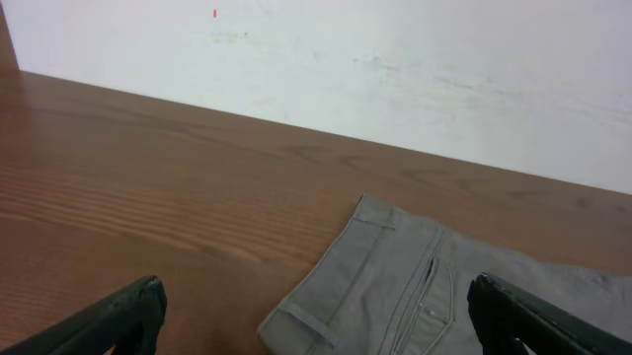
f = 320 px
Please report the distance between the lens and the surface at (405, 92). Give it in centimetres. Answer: The surface at (405, 92) sits about 56.7 centimetres away.
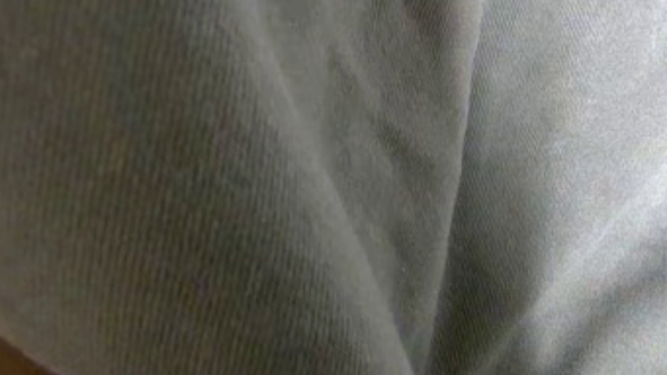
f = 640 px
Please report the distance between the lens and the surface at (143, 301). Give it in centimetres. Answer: The surface at (143, 301) sits about 7.8 centimetres away.
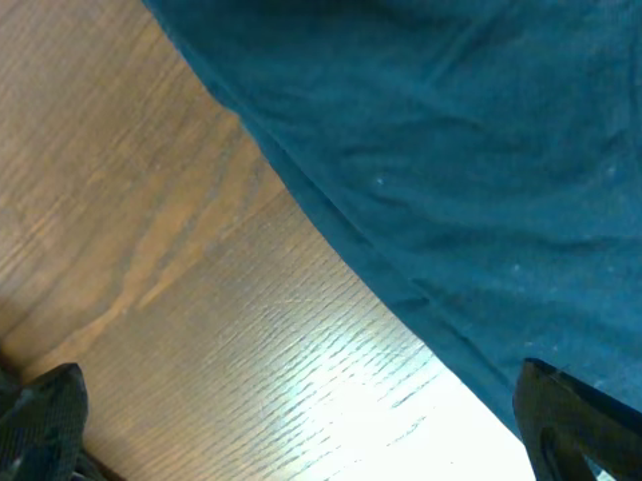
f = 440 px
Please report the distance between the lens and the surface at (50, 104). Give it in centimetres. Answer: The surface at (50, 104) sits about 26.3 centimetres away.
